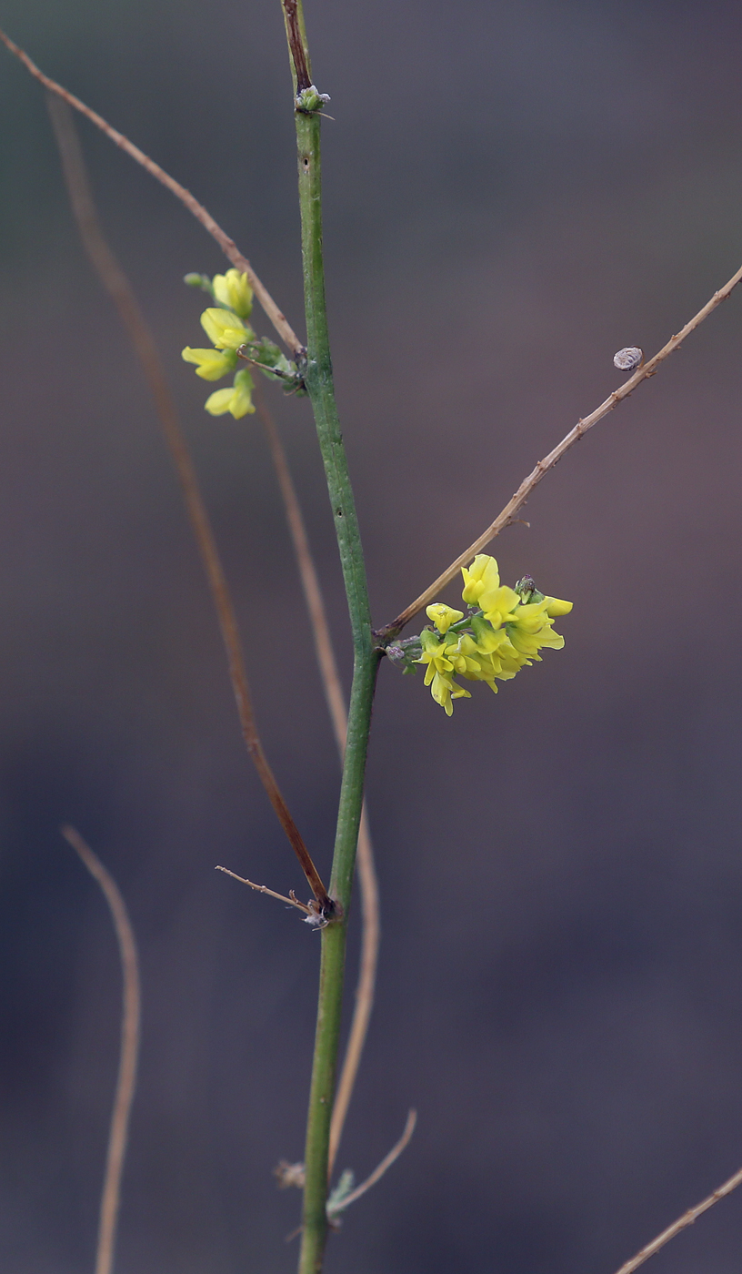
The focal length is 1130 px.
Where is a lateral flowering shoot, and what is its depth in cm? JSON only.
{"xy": [483, 633], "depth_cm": 17.7}
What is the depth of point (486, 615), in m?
0.177
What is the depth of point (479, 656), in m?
0.178
